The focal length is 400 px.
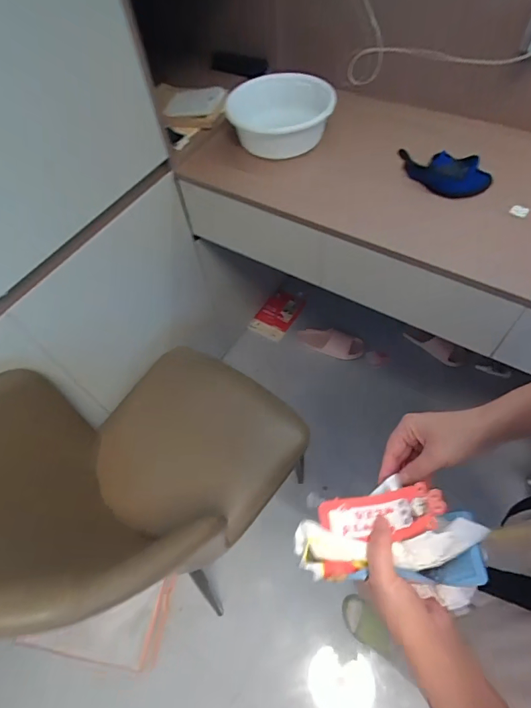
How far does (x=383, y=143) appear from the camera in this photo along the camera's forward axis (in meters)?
0.956

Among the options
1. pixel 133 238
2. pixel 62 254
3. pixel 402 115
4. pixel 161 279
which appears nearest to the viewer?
pixel 62 254

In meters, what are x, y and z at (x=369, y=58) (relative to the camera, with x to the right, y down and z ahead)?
(0.234, -0.662, 0.899)

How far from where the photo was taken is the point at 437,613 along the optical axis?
14.30 inches

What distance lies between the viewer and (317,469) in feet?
5.014

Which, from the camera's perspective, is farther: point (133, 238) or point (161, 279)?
point (161, 279)

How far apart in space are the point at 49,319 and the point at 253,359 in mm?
732

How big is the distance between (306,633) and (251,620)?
7.14 inches

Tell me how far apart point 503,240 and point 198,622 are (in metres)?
1.271

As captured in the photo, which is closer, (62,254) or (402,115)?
(62,254)

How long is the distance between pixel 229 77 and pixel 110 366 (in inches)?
41.52

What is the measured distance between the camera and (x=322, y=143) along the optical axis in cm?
93.4

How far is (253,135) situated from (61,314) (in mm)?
842

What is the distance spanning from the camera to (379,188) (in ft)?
3.147

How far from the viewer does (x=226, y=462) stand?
3.178 ft

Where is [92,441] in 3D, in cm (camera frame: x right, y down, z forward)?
(-38.5, 19.4, 89.0)

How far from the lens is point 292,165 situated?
3.097 feet

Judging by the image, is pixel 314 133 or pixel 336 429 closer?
pixel 314 133

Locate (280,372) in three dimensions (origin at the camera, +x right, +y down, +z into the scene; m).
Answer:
(0.060, 0.073, 1.588)

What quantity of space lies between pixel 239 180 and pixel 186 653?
128.3 cm

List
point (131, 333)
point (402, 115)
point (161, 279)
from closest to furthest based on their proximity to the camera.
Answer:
point (402, 115)
point (161, 279)
point (131, 333)

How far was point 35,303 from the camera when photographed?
126.1cm

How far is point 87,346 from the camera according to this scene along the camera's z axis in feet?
4.673
